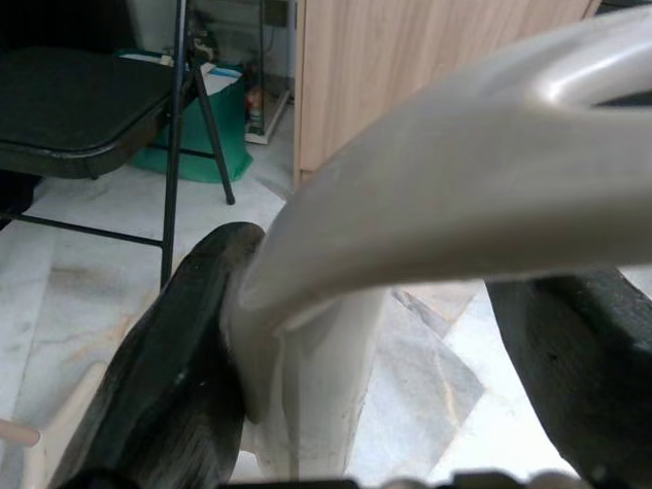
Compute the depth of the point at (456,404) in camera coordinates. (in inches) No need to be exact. 31 in
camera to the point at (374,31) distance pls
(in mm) 844 mm
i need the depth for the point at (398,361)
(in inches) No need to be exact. 33 in
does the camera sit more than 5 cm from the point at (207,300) yes
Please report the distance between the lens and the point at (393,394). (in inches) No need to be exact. 31 in
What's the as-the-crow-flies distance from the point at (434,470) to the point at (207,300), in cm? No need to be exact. 76 cm
